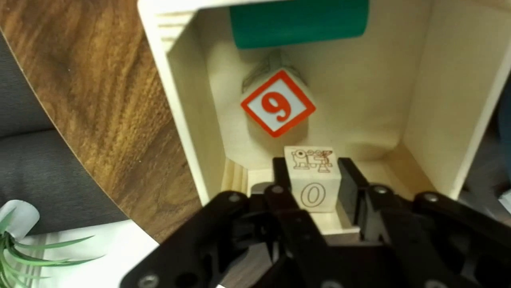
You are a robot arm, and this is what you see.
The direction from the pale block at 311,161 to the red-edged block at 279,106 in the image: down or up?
up
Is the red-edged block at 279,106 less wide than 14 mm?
nope
